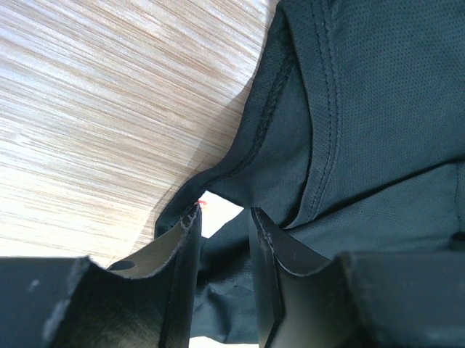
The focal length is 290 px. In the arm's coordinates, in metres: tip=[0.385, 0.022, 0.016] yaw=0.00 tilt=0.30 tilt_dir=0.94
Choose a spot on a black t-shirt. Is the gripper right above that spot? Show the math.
Black t-shirt: at (347, 150)
Spot straight below the gripper: (226, 208)
Error right in the image ≈ 0.062 m
Error up in the image ≈ 0.030 m
Image right, in the arm's axes = (cos(yaw), sin(yaw)) = (cos(0.00), sin(0.00)) = (1.000, 0.000)
Image up, in the arm's axes = (-sin(yaw), cos(yaw)) = (0.000, 1.000)
Move = error right × image right + error up × image up = 0.062 × (1.000, 0.000) + 0.030 × (0.000, 1.000) = (0.062, 0.030) m
New position = tip + move = (0.385, 0.022) + (0.062, 0.030) = (0.447, 0.052) m
Distance to move = √(0.062² + 0.030²) = 0.069 m
Lined up (within 0.02 m)? 0.069 ≥ 0.02, so no
